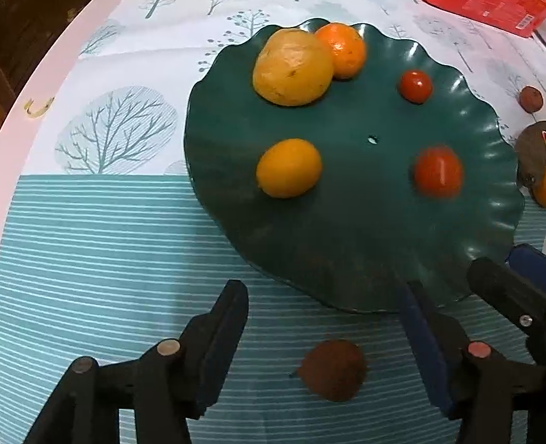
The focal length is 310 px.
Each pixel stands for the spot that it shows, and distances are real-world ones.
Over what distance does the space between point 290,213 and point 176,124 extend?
104 mm

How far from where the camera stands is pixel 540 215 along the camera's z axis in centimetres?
20.0

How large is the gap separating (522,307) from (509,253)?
0.08m

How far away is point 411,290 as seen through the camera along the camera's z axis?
10.3 centimetres

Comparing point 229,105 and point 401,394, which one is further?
point 229,105

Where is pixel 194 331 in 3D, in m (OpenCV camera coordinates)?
(-0.024, 0.033, 0.089)

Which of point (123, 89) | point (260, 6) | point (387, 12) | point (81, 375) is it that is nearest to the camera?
point (81, 375)

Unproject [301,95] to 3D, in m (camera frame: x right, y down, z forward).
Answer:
(0.017, -0.081, 0.190)

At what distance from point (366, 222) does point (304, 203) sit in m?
0.04

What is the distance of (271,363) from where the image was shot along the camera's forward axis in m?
0.15

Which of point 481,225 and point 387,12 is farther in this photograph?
point 387,12

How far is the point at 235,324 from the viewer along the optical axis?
103mm

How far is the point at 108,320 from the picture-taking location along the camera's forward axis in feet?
0.49

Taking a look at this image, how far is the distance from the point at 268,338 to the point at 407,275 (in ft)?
0.27

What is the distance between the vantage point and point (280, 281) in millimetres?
140

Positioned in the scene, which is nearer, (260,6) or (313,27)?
(313,27)

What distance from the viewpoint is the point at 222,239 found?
0.17 m

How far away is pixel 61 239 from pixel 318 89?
193 mm

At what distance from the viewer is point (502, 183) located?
7.26 inches

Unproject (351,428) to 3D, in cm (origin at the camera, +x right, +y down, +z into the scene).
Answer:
(3.7, 11.0, 13.6)

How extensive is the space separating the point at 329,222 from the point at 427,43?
269 millimetres

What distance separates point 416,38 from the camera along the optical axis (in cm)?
28.3

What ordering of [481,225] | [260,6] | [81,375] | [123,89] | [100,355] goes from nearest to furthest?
1. [81,375]
2. [100,355]
3. [481,225]
4. [123,89]
5. [260,6]
